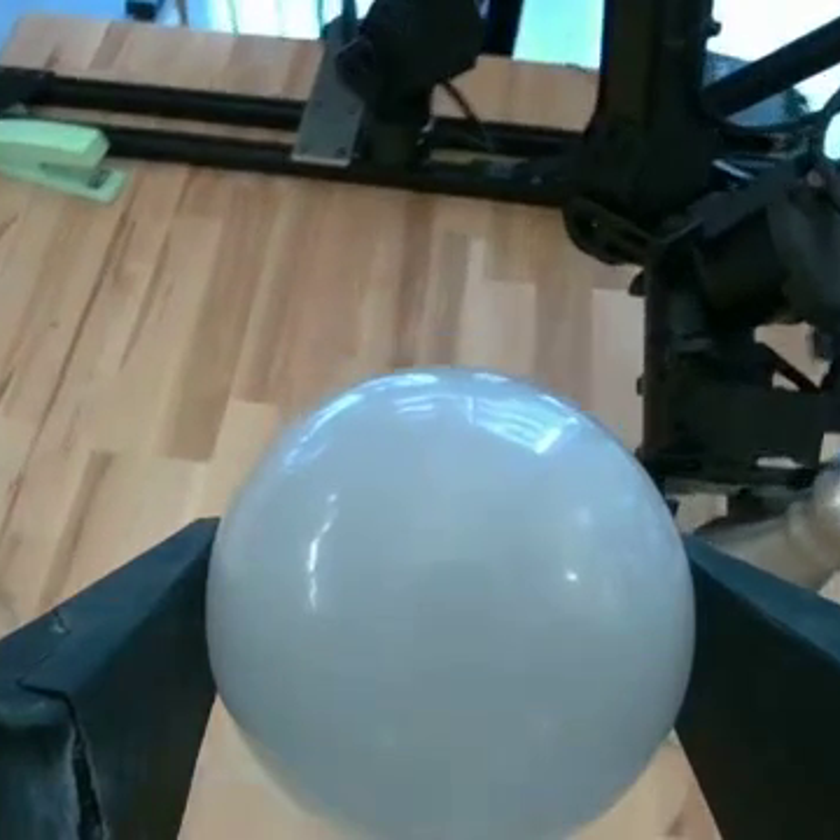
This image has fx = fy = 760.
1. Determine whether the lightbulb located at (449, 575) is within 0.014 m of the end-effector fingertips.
Nope.
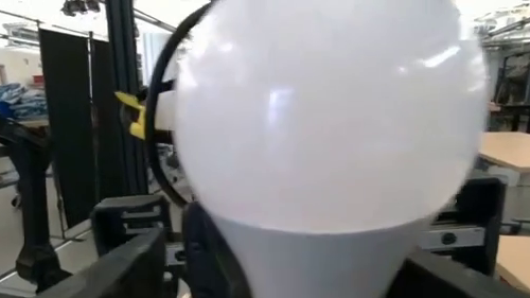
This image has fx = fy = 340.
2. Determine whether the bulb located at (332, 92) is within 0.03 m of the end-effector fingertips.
Nope.
